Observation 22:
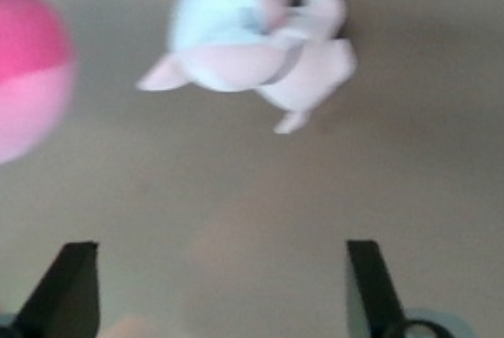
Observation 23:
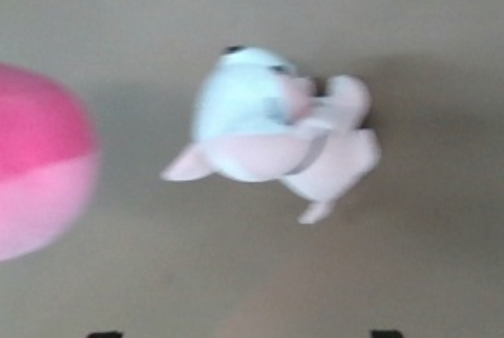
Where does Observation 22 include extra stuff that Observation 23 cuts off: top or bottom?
Bottom.
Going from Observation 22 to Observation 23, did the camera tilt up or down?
Up.
